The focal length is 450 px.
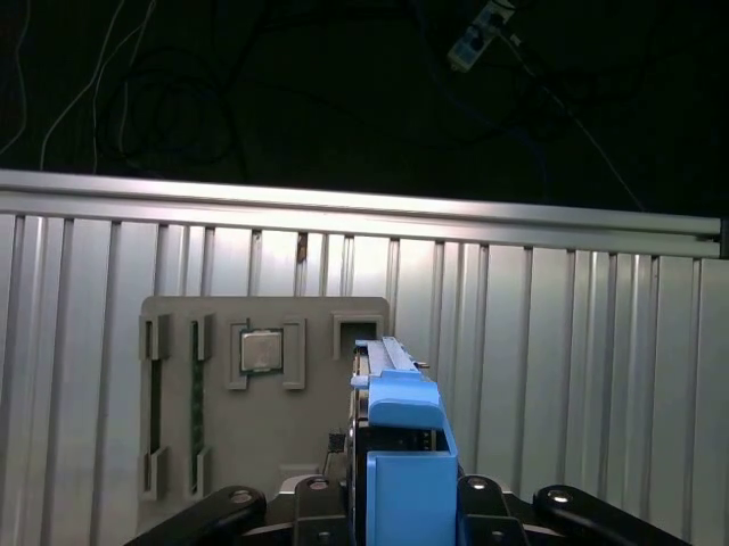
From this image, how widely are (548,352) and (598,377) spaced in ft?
0.170

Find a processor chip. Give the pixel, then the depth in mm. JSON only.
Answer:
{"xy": [261, 350], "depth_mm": 370}

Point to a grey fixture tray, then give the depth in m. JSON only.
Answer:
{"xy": [181, 330], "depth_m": 0.373}

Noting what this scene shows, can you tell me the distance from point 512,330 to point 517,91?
1076 mm

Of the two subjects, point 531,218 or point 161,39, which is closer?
point 531,218

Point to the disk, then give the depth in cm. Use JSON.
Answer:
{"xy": [401, 414], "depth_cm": 11.3}

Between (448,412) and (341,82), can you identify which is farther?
(341,82)

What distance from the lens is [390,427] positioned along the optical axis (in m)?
0.114

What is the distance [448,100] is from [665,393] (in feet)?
3.397

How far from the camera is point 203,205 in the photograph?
0.388 metres

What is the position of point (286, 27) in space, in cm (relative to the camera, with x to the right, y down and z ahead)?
(-21.3, -68.6, 121.9)

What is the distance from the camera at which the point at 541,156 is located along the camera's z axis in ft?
4.143

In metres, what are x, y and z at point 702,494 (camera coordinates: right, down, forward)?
(0.306, 0.196, 0.404)

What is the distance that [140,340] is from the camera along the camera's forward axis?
35.2 centimetres

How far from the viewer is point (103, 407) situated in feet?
1.244

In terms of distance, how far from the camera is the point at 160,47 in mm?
1209

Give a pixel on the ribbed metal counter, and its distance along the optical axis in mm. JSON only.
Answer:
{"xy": [570, 341], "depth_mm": 402}

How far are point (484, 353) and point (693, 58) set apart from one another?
1.422 m

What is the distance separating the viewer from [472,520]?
96 millimetres

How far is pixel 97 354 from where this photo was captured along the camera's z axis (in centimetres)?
37.9

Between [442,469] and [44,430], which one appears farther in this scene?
[44,430]
